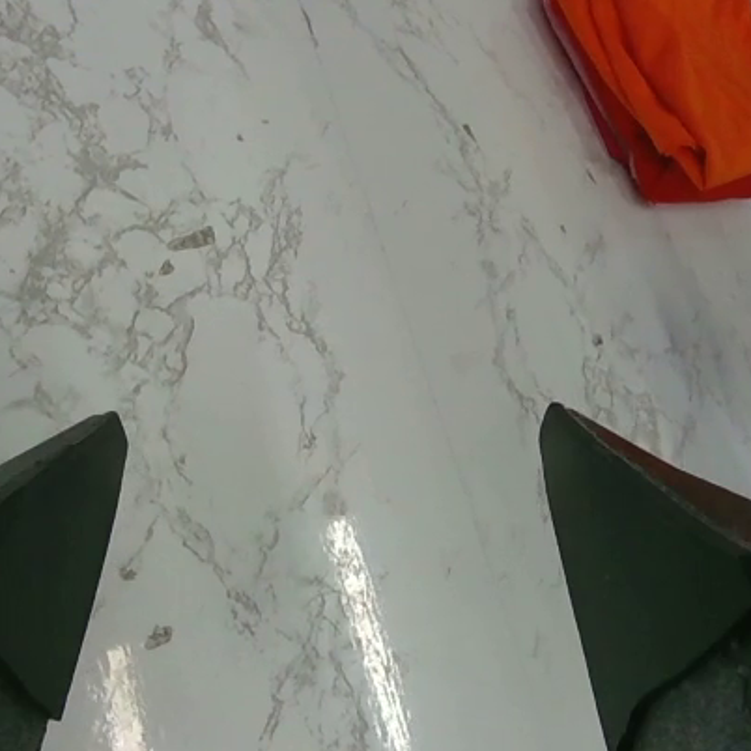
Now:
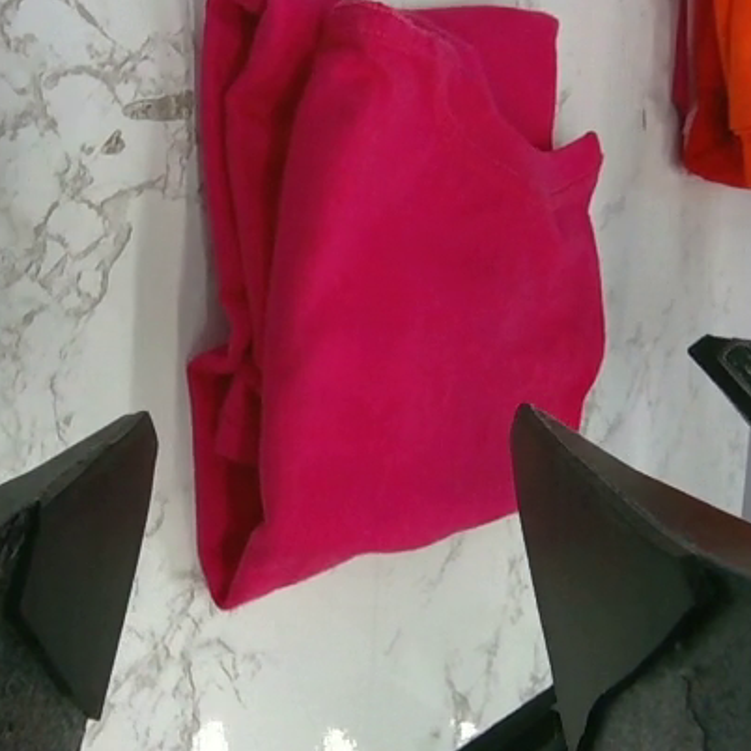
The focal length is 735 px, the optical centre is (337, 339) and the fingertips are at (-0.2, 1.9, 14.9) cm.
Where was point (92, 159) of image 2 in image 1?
[154, 280]
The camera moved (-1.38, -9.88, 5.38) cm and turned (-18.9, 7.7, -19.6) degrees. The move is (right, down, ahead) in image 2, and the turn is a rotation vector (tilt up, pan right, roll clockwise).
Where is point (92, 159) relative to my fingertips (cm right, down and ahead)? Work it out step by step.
Match in image 1: (154, 280)
Lens distortion: small
Without the rotation = (154, 280) rotated by (18.9, -7.7, 19.6) degrees = (102, -73)
Parallax in y = -73 - 159 = -232 px
Pixels from centre = -73 - 339 = -412 px
Depth = (focal length * move down - pixels from centre * move ahead) / parallax = (735 * (-9.88) - (-412) * 5.38) / (-232) = (-7261.8 - (-2216.56)) / (-232) = -5045.24 / (-232) = 21.7 cm
Right of the camera = (x - centre x) * depth / focal length = (92 - 337) * 21.7 / 735 = -7.2 cm
Down from the camera = (y - centre y) * depth / focal length = (159 - 339) * 21.7 / 735 = -5.3 cm
Offset = (right, down, depth) - fingertips = (-7.2, -5.3, 21.7) - (-0.2, 1.9, 14.9) = (-7.0, -7.2, 6.8) cm
Would closing now pinch that exact spot? no
